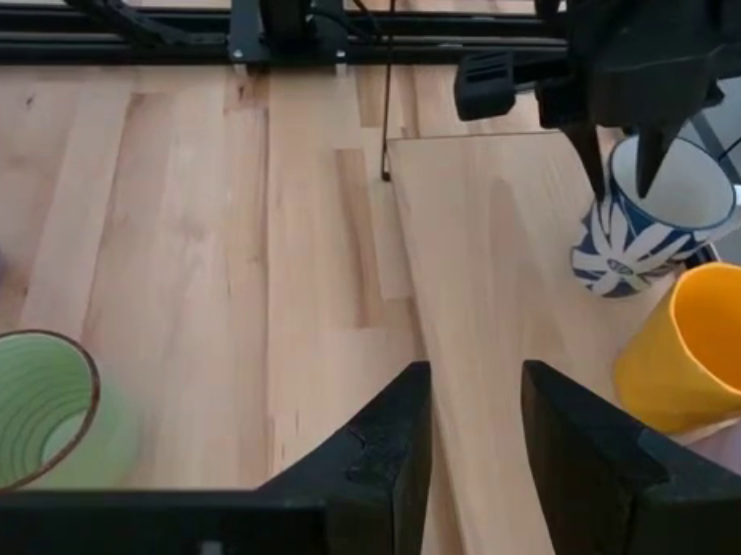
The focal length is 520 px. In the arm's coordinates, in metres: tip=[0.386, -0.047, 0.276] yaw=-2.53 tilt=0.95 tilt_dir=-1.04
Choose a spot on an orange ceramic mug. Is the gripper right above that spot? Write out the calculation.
Orange ceramic mug: at (717, 347)
Where the gripper would land: (401, 554)
Gap right in the picture ≈ 0.204 m
Gap up in the picture ≈ 0.116 m
Picture right, in the arm's axes = (cos(yaw), sin(yaw)) = (cos(-2.53), sin(-2.53)) = (-0.819, -0.574)
Picture up, in the arm's axes = (-sin(yaw), cos(yaw)) = (0.574, -0.819)
Move = gap right * picture right + gap up * picture up = 0.204 * (-0.819, -0.574) + 0.116 * (0.574, -0.819) = (-0.100, -0.212) m
Goal = tip + move = (0.386, -0.047) + (-0.100, -0.212) = (0.286, -0.259) m
Distance to move = sqrt((-0.100)^2 + (-0.212)^2) = 0.234 m
Lined up (within 0.02 m)? 0.234 >= 0.02, so no
